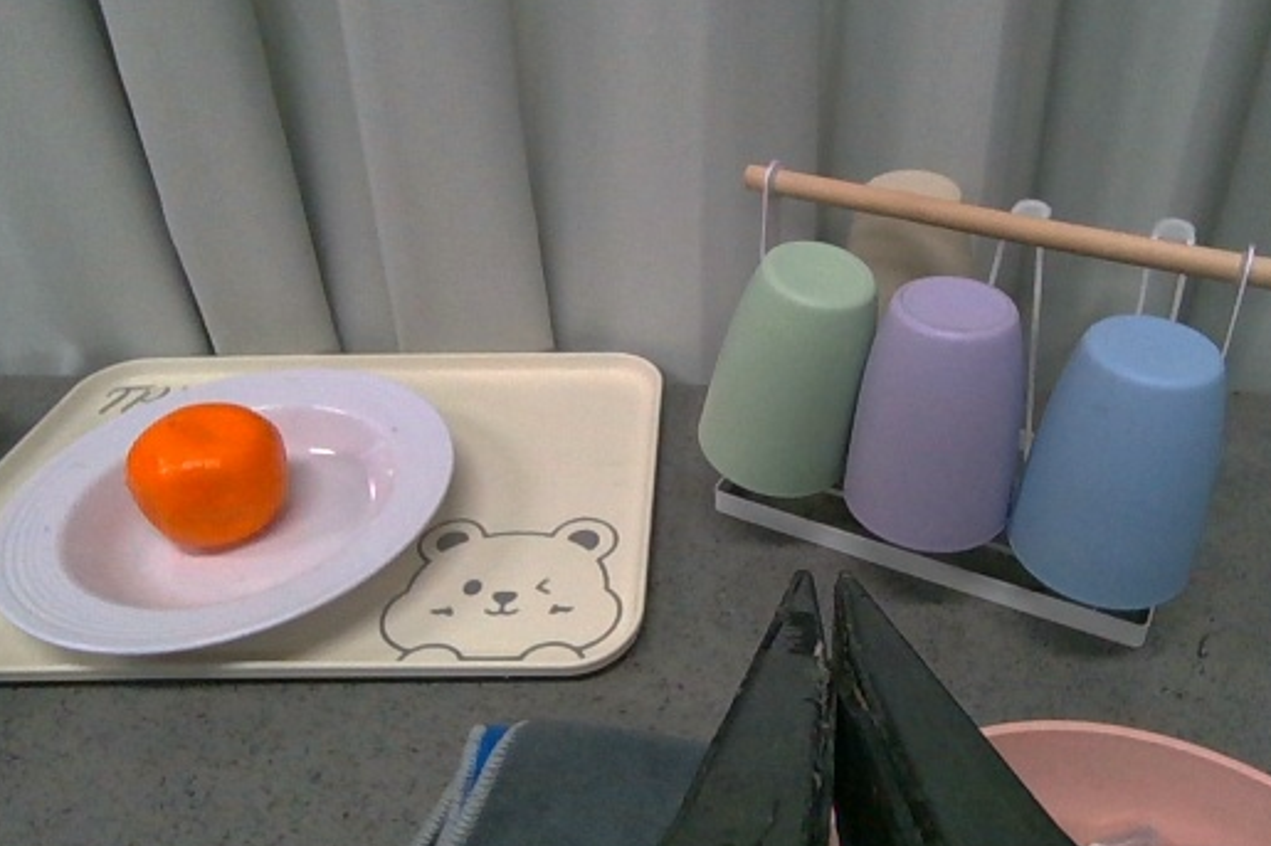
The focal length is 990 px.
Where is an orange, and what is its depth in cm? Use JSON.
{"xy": [208, 464], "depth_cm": 48.3}
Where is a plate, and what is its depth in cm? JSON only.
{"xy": [77, 568], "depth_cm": 47.2}
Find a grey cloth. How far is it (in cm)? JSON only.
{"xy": [554, 810], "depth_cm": 36.9}
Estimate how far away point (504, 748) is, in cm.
38.5
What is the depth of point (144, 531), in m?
0.523
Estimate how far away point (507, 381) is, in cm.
66.1
